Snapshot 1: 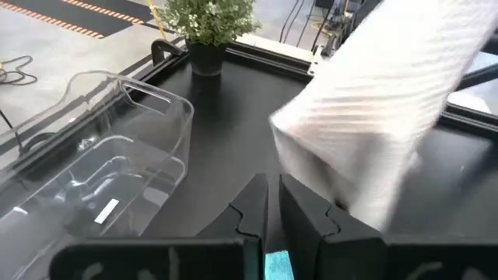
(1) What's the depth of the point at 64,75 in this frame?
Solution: 6.3 feet.
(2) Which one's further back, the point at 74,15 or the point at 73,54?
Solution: The point at 74,15.
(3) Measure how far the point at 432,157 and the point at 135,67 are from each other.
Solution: 7.3 feet.
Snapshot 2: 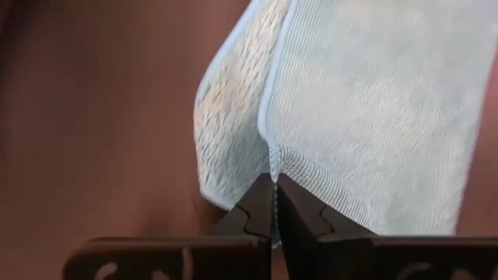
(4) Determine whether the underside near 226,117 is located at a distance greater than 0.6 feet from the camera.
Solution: No.
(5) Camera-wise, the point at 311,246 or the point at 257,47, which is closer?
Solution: The point at 311,246.
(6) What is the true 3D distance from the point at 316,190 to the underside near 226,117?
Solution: 0.2 feet.
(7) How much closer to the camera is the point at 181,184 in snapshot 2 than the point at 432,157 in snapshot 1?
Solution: 1.0 feet.
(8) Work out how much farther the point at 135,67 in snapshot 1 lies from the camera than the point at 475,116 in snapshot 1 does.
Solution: 5.2 feet.
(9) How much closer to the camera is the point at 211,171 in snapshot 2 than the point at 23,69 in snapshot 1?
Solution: 5.9 feet.
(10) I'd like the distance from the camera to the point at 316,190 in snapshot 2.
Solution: 0.5 feet.
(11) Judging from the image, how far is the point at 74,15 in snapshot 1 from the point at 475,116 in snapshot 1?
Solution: 11.5 feet.
